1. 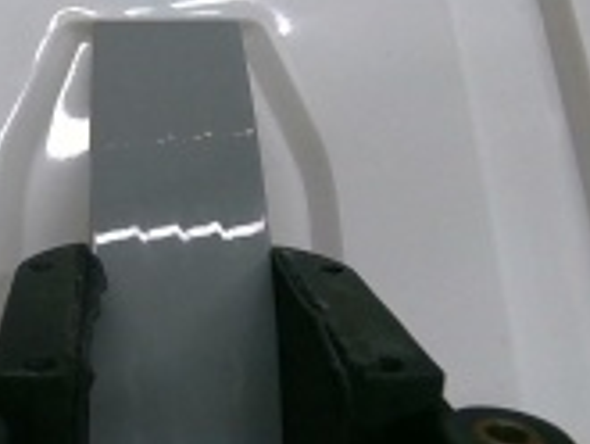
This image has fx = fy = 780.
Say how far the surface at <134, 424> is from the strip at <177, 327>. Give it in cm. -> Approximately 1.3 centimeters
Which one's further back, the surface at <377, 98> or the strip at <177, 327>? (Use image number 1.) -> The surface at <377, 98>
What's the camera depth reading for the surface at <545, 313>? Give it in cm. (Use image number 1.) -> Approximately 15.5 centimeters
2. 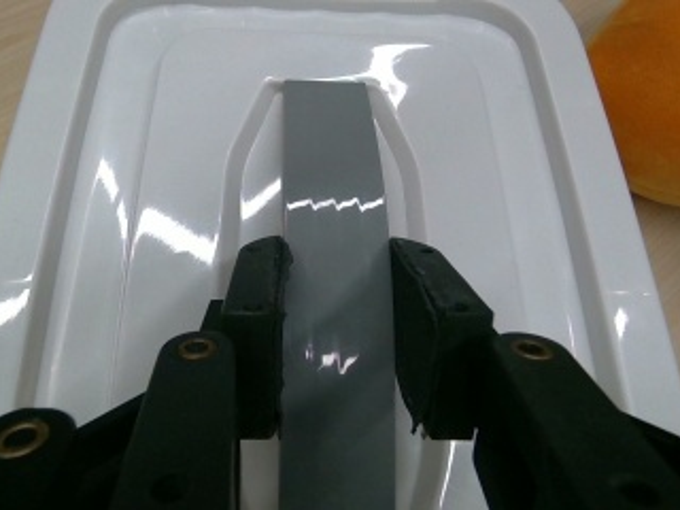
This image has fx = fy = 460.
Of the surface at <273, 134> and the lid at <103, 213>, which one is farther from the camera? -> The surface at <273, 134>
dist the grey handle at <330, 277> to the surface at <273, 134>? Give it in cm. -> Approximately 8.1 centimeters
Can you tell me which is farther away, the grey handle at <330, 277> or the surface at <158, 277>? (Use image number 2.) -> The surface at <158, 277>
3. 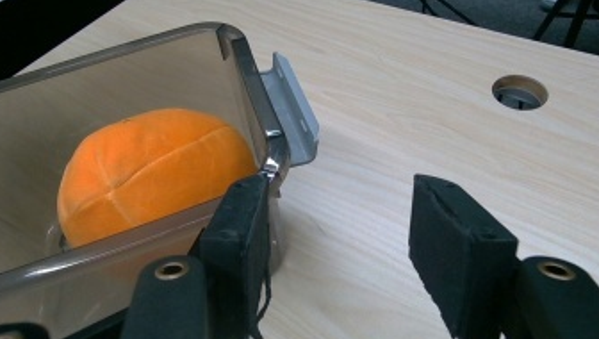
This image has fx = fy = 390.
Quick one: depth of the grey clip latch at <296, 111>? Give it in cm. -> Approximately 23.9 centimeters
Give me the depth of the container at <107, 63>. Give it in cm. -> Approximately 27.2 centimeters
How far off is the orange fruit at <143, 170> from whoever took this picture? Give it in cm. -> Approximately 19.9 centimeters
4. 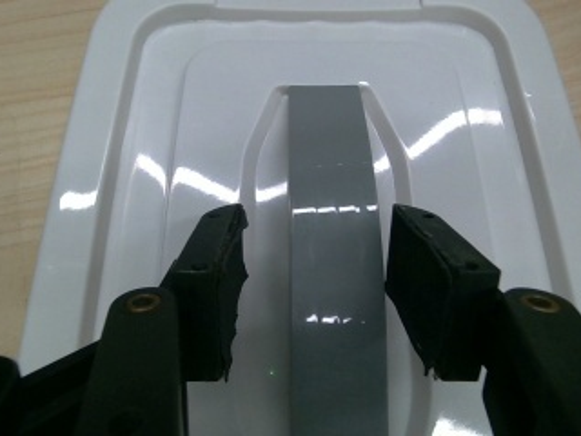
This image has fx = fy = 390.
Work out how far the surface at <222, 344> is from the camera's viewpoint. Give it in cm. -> Approximately 7.6 centimeters
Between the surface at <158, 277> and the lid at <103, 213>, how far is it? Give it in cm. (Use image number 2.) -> Approximately 3.1 centimeters
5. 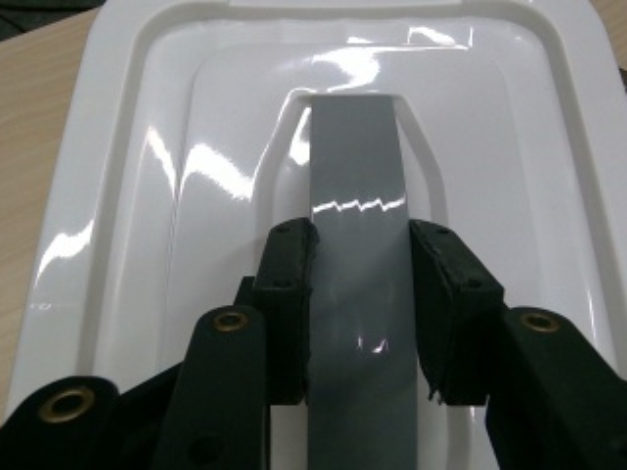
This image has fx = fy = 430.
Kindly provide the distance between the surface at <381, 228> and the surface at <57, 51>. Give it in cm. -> Approximately 38.6 centimeters
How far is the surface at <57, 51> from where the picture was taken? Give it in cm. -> Approximately 36.2 centimeters
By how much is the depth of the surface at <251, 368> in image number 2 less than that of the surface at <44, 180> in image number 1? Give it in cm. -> 7.0 centimeters
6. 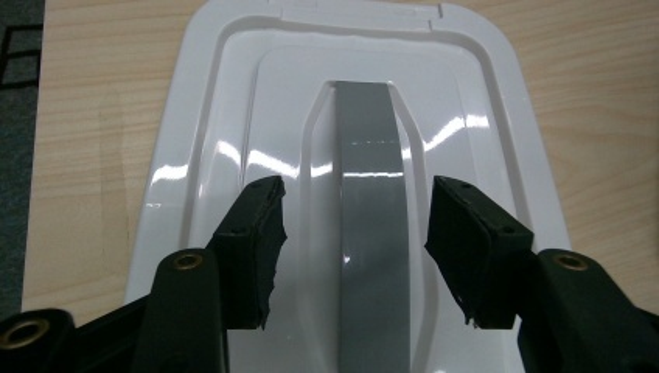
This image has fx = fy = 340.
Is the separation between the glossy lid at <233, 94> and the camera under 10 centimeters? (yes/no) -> No
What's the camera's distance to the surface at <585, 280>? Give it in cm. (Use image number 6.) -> Approximately 6.2 centimeters
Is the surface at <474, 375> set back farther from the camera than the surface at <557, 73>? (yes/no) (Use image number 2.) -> No
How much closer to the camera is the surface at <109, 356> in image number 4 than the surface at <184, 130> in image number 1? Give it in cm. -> 5.6 centimeters
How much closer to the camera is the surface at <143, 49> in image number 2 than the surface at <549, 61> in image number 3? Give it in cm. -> 21.4 centimeters
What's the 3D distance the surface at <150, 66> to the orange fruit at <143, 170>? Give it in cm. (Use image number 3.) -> Approximately 11.3 centimeters
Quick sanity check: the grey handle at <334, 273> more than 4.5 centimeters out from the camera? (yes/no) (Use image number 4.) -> Yes
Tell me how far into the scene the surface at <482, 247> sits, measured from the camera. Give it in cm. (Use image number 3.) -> Approximately 7.0 centimeters
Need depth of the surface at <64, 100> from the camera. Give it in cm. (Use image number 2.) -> Approximately 15.5 centimeters
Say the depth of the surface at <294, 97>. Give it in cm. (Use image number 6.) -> Approximately 16.5 centimeters
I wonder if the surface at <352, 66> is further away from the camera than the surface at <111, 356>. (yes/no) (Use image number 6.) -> Yes
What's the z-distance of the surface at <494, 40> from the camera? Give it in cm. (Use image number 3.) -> Approximately 42.0 centimeters
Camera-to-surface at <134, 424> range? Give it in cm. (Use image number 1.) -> Approximately 9.1 centimeters
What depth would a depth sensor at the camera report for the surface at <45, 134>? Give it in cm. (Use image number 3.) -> Approximately 29.2 centimeters
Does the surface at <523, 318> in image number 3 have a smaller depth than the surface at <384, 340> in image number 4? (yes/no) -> Yes
